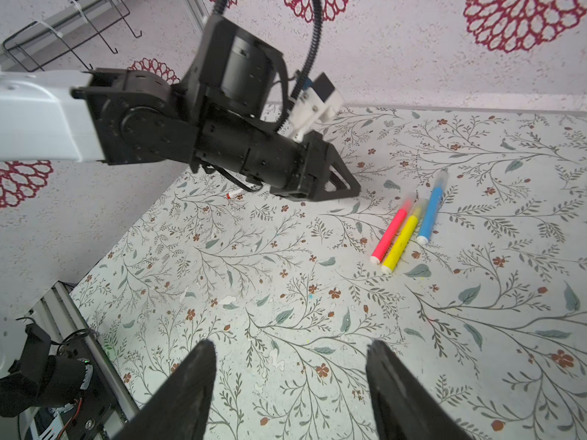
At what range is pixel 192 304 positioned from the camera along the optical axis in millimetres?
445

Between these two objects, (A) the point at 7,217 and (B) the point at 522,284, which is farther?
(A) the point at 7,217

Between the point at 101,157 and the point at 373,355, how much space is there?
23.5 cm

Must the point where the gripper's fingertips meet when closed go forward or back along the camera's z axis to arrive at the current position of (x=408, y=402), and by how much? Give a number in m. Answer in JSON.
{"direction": "back", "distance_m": 0.030}

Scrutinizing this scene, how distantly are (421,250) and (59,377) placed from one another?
568 mm

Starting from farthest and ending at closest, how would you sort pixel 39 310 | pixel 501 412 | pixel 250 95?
1. pixel 39 310
2. pixel 501 412
3. pixel 250 95

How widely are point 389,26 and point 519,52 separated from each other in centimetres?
23.0

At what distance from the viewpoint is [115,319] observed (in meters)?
0.48

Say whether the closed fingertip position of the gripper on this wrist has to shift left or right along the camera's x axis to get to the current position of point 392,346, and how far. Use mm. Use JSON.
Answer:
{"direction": "right", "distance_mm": 125}

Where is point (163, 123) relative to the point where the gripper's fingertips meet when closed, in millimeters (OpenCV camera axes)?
(-106, -123, 105)

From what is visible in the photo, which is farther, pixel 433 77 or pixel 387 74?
pixel 387 74

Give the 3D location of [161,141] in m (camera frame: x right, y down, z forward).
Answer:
(-0.112, -0.063, 0.208)

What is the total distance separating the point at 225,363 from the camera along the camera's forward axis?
1.202 ft

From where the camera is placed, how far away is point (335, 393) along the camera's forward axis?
0.994 ft

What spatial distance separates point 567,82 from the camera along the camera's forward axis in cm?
41.7

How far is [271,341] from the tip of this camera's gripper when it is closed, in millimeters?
293

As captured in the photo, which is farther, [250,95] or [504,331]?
[504,331]

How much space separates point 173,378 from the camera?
73 millimetres

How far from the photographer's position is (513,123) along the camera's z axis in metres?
0.43

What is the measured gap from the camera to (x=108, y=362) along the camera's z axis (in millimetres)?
432

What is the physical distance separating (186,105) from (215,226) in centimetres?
34.2

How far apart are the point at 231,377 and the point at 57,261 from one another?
0.56 metres

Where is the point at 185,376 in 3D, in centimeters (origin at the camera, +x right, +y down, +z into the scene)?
(-3.2, 4.3, 7.4)

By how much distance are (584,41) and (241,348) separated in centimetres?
68.2

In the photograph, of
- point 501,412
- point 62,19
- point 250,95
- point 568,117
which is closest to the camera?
point 250,95

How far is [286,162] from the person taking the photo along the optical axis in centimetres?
27.1

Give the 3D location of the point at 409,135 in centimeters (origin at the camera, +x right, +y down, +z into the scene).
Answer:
(23.8, -16.3, 50.0)
